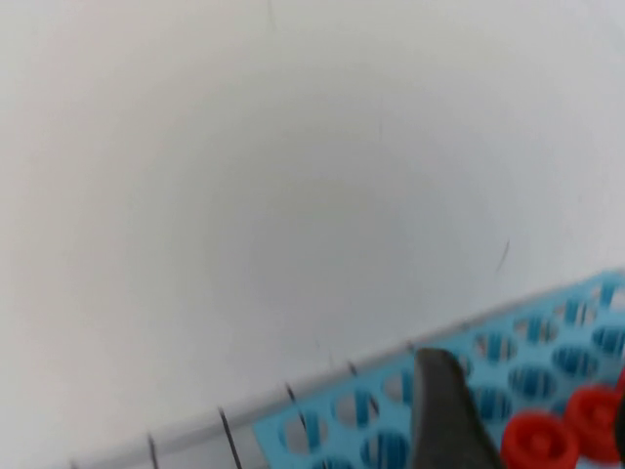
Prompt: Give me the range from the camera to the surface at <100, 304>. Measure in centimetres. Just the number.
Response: 37.0

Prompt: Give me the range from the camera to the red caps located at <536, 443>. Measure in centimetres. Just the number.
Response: 24.3

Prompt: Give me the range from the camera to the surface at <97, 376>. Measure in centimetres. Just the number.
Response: 39.6

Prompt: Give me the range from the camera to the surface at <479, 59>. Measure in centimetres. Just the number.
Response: 36.3

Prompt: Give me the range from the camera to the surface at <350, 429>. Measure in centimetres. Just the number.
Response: 33.8

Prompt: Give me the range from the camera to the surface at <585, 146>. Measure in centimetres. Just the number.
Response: 42.1

